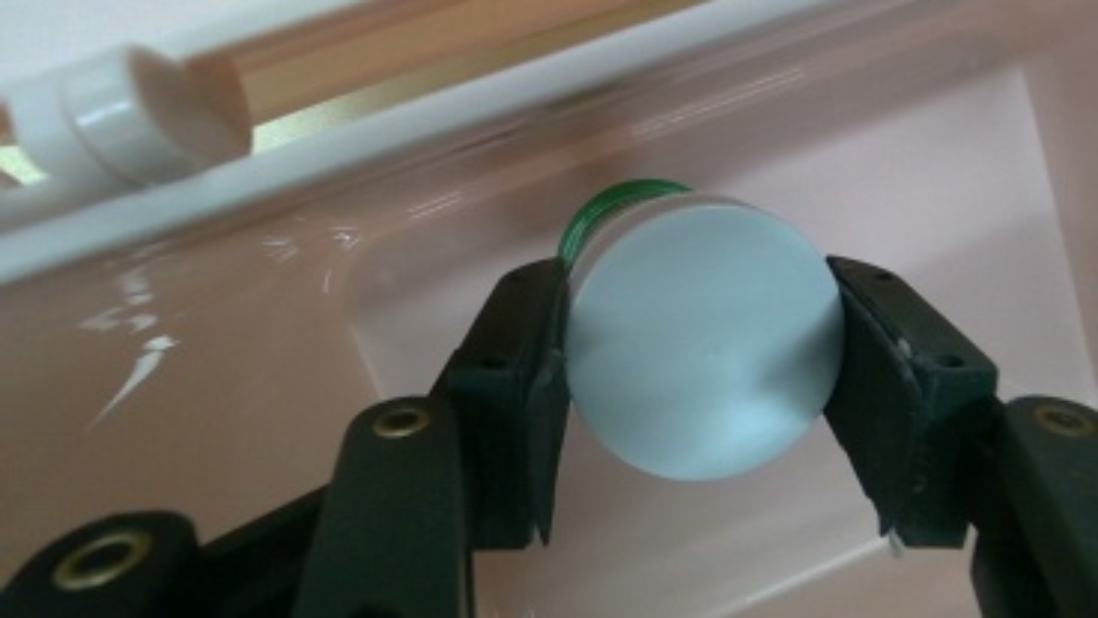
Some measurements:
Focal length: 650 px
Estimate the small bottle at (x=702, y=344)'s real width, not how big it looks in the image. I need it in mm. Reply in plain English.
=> The real-world width of the small bottle at (x=702, y=344) is close to 37 mm.
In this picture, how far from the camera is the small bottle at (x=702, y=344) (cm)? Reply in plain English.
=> The small bottle at (x=702, y=344) has a depth from the camera of 8.3 cm.
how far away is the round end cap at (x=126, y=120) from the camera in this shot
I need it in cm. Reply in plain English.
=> In camera coordinates, the round end cap at (x=126, y=120) has a depth of 4.1 cm.
